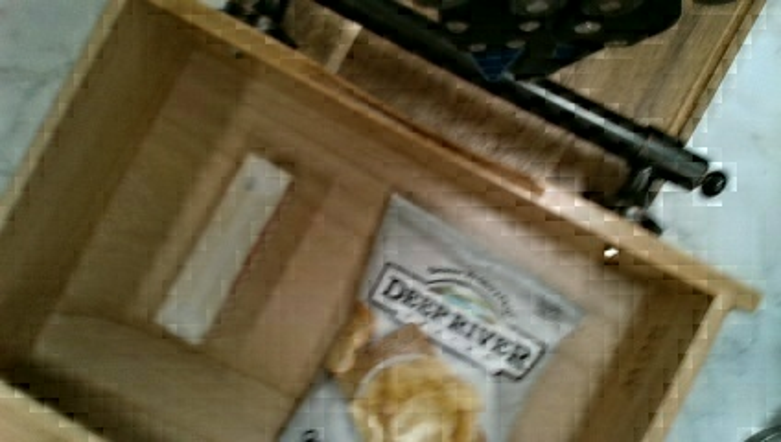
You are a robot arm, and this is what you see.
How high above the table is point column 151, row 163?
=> approximately 30 mm
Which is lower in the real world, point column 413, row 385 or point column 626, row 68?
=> point column 626, row 68
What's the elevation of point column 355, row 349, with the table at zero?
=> approximately 63 mm
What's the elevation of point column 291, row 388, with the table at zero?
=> approximately 27 mm
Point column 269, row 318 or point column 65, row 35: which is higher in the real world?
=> point column 269, row 318
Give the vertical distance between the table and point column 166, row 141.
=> approximately 30 mm
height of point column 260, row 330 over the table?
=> approximately 27 mm
